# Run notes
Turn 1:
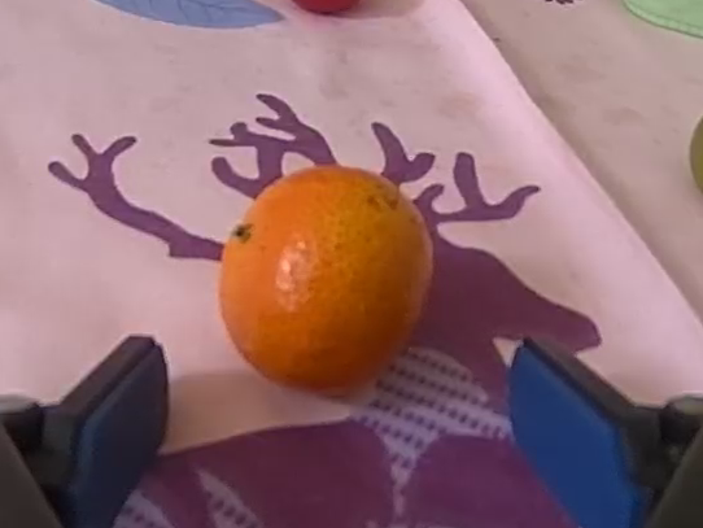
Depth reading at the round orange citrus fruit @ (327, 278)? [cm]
15.1 centimeters

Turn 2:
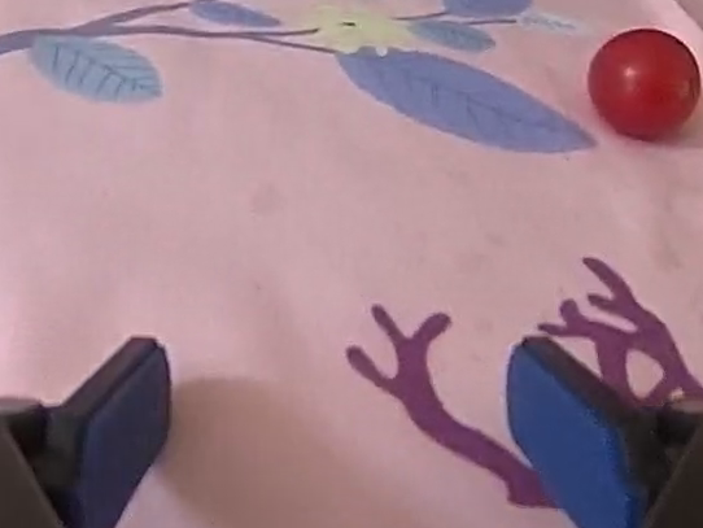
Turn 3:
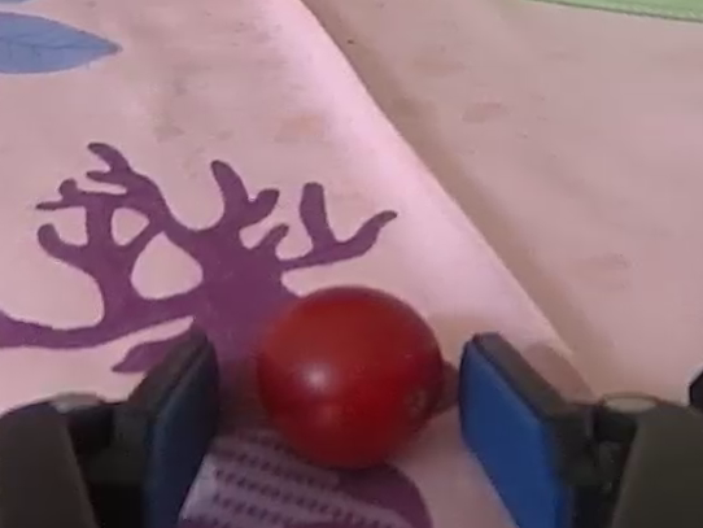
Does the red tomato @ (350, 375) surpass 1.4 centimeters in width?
Yes

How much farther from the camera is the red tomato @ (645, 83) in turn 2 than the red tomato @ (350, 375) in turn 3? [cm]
9.6 centimeters

